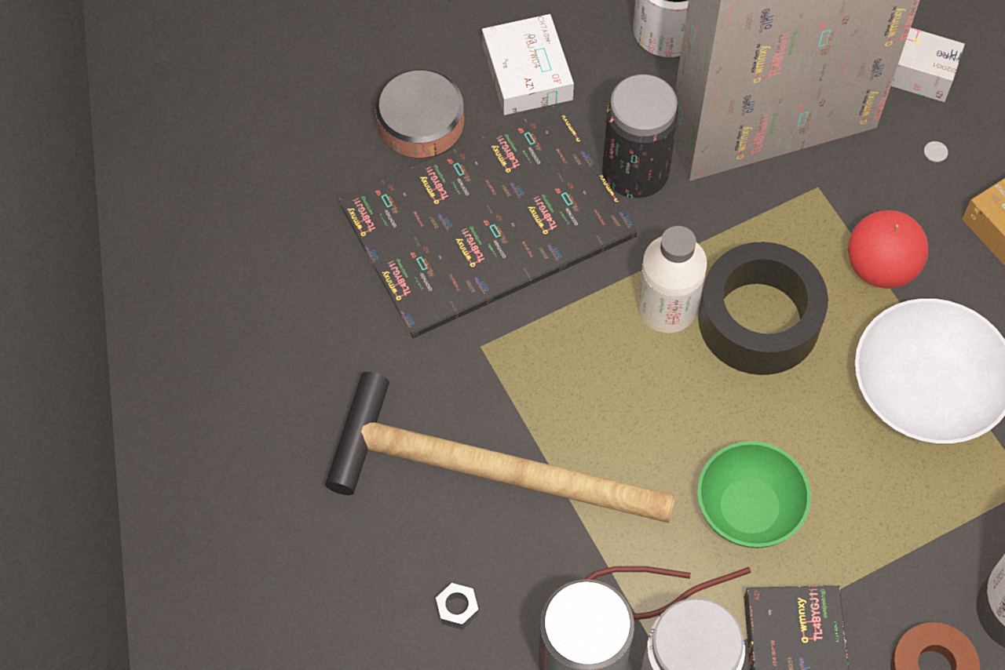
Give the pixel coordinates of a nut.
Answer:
[457,594]

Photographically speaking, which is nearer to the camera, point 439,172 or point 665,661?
point 665,661

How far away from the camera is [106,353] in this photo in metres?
1.61

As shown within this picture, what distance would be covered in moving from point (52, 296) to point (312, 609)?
1.151 ft

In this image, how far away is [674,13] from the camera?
5.554 ft

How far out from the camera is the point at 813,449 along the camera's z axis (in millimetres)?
1573

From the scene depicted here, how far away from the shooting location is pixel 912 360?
63.28 inches

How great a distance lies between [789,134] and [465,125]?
314mm

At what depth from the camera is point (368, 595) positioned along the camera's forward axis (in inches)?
59.62

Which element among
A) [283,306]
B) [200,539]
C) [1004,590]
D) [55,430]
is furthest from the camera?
[283,306]

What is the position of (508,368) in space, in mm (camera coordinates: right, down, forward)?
(5, 30, 1610)

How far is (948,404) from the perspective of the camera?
5.209ft

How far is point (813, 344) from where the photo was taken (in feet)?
5.26

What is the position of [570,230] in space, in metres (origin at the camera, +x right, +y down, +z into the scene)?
(0.064, -0.099, 1.663)

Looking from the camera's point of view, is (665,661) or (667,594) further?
(667,594)

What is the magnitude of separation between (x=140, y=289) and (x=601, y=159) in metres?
0.46

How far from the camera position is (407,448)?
1.55 metres

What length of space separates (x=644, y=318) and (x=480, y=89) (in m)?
0.30
